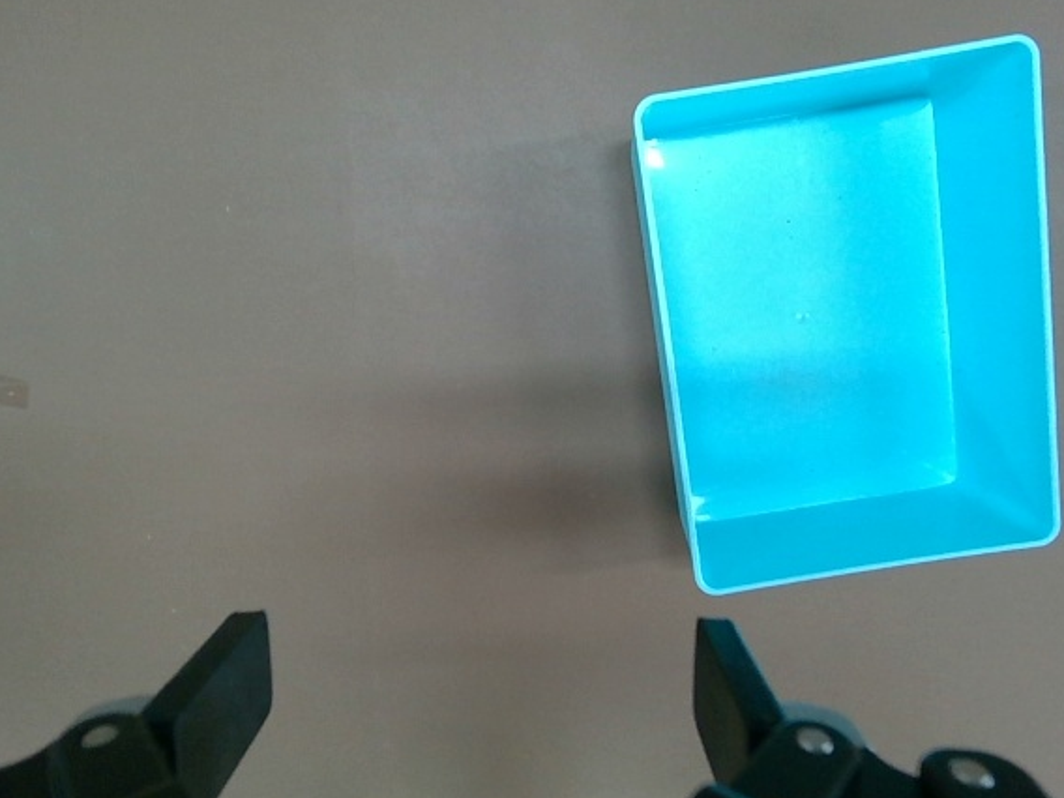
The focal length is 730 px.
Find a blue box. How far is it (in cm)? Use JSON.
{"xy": [1038, 295], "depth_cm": 45.0}
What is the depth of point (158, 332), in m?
0.554
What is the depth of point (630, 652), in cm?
58.8
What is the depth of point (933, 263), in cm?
54.0
